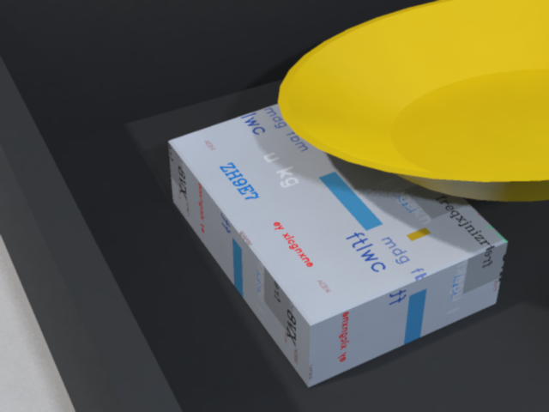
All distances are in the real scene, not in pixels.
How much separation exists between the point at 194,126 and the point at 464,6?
0.11m

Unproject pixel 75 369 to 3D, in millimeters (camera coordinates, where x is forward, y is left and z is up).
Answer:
(293, 53, -43)

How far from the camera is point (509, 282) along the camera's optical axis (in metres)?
0.36

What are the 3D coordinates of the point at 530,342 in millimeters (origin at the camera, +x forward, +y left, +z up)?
(342, -79, -42)

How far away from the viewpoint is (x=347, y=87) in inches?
14.83

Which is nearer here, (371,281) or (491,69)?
(371,281)

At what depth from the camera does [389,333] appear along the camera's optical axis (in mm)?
333

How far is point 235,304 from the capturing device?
1.162 ft

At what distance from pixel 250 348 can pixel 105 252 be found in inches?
2.55

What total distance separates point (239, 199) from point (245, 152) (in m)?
0.02

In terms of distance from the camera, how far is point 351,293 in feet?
1.04

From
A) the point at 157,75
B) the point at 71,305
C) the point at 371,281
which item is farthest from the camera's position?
the point at 157,75

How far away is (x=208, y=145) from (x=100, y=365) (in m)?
0.13

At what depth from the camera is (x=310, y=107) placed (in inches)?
13.92

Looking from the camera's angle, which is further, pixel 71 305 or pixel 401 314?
pixel 401 314

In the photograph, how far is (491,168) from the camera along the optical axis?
32.9cm

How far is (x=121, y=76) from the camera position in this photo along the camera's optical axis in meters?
0.41
